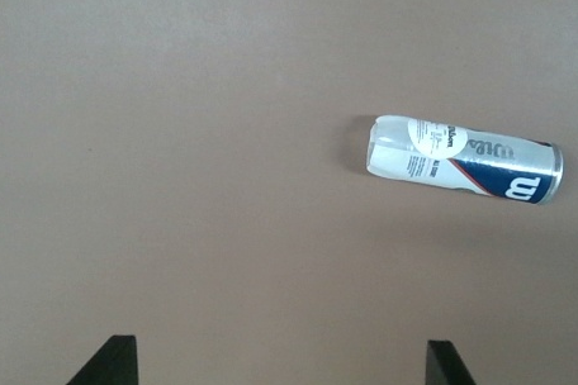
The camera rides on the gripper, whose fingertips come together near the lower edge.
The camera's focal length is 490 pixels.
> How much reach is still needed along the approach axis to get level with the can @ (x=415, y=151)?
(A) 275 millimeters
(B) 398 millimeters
B
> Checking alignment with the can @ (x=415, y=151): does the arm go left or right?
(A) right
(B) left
A
